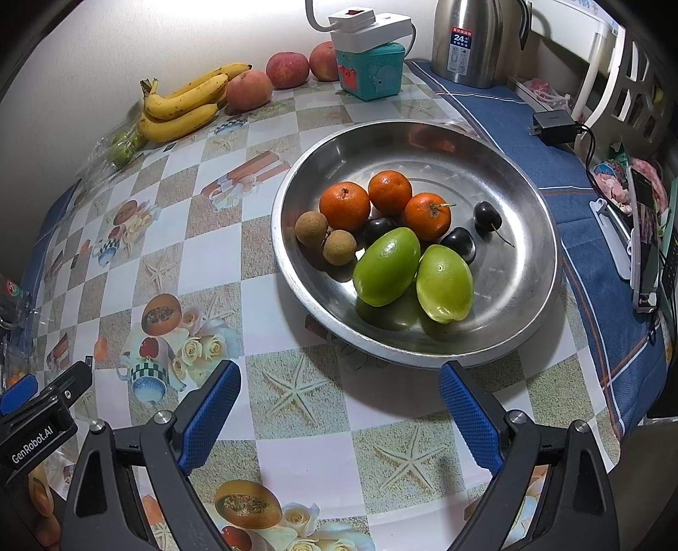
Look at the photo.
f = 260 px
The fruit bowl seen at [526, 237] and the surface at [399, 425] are 185 mm apart.
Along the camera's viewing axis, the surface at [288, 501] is 131 mm out.
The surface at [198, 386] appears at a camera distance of 169 mm.
